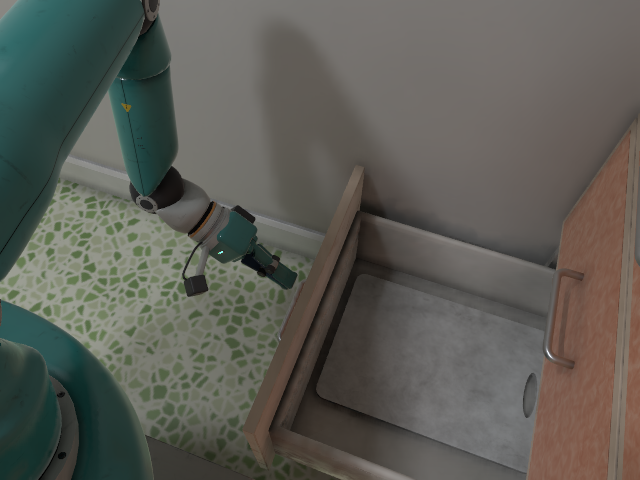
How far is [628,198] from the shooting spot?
1.937 feet

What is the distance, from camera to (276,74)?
81.2cm

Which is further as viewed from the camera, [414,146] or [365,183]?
[365,183]

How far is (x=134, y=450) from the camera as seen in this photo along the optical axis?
44.4 cm

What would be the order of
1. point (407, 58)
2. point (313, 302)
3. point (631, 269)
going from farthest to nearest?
point (313, 302) → point (407, 58) → point (631, 269)

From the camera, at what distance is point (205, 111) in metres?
0.94

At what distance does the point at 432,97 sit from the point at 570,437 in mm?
460

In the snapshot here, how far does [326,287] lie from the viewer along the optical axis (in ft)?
2.88

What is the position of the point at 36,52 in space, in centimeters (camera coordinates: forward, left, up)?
(37.0, 19.8, 13.1)

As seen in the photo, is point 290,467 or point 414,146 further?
point 290,467

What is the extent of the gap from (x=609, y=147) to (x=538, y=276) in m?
0.28

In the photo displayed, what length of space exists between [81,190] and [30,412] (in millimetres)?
1068

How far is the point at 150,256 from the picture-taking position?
1213 millimetres

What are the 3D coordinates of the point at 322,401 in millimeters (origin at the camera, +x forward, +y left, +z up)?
(923, -4, -281)

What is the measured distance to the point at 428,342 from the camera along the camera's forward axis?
3.187 feet

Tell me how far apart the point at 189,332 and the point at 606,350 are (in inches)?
32.22

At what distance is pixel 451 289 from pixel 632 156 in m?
0.48

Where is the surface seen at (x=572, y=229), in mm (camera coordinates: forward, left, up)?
(768, -366, 15)

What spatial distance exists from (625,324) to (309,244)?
736 millimetres

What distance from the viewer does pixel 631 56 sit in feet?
1.97

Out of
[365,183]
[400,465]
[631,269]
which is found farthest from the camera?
[365,183]

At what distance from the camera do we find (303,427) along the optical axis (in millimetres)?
899

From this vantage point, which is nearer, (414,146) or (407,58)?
(407,58)
